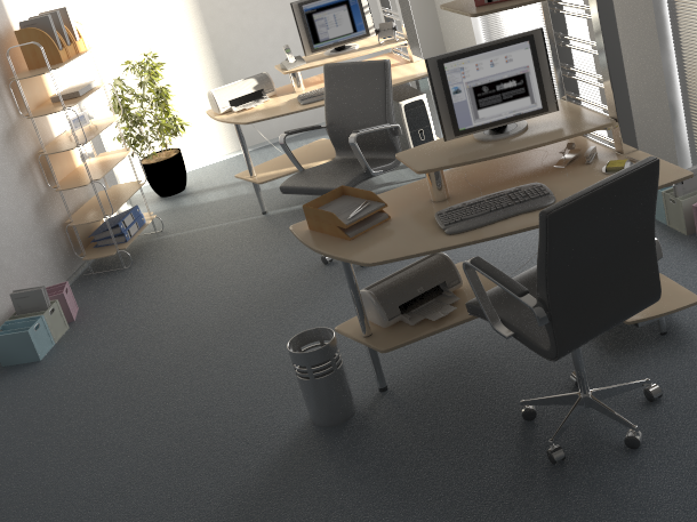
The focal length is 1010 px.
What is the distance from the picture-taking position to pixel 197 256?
6.62 m

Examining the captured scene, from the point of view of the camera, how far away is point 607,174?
4104 mm

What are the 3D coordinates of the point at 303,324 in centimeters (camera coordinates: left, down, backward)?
(23, 33, -529)

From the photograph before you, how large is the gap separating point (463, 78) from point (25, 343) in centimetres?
297

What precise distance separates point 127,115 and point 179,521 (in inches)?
172

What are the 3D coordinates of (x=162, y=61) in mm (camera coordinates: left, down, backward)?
(1504, -1621, -8199)

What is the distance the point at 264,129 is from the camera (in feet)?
28.2

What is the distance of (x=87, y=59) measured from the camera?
8.05m

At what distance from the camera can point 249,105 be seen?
6.81 metres

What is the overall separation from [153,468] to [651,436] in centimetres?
208

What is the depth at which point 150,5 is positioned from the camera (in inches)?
316

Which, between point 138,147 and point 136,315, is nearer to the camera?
point 136,315

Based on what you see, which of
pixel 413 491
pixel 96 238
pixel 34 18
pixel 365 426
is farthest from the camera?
pixel 96 238

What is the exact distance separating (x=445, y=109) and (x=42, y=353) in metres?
2.84

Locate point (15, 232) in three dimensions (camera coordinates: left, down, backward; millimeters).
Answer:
(2041, -179, -6305)

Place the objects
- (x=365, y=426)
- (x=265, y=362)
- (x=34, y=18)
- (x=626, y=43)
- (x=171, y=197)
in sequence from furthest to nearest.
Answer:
(x=171, y=197) > (x=34, y=18) > (x=626, y=43) > (x=265, y=362) > (x=365, y=426)

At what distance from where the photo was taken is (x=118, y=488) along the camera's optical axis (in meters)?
4.36

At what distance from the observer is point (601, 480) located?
11.6 ft

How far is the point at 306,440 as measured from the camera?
14.1ft

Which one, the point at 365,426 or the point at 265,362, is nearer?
the point at 365,426

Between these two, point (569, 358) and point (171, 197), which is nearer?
point (569, 358)

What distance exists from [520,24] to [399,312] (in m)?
3.57

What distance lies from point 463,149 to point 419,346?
0.98m
